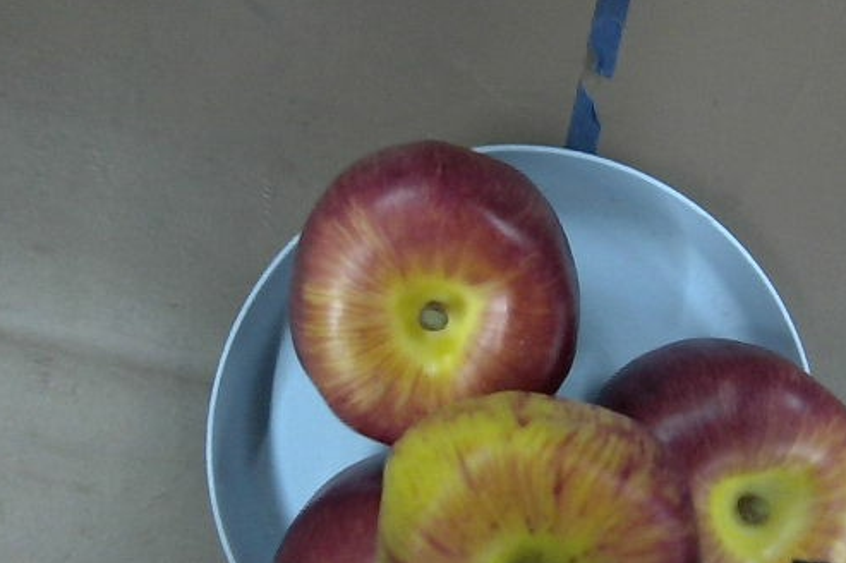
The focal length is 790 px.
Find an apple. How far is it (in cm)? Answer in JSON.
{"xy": [527, 553], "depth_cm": 12.9}
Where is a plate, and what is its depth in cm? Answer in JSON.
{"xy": [664, 242], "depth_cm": 23.9}
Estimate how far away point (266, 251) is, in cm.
24.7
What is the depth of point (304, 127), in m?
0.245
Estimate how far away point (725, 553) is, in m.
0.184
